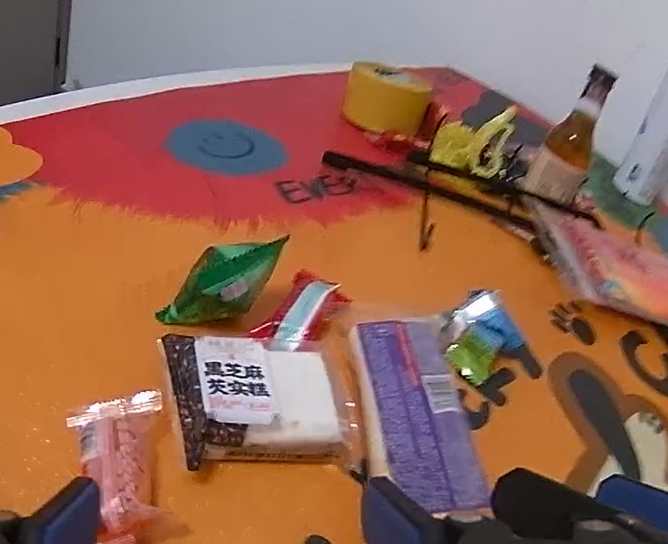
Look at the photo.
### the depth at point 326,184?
Roughly 0.449 metres.

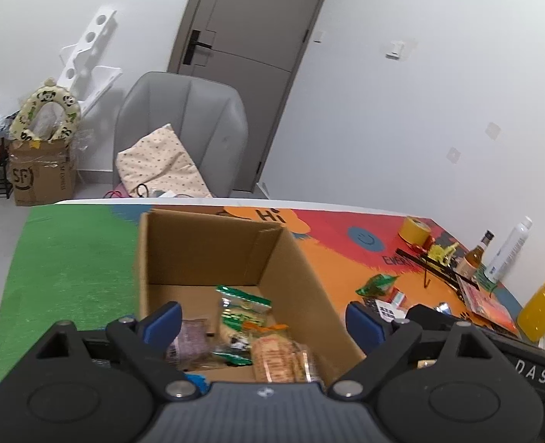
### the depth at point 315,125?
Roughly 1.683 metres.

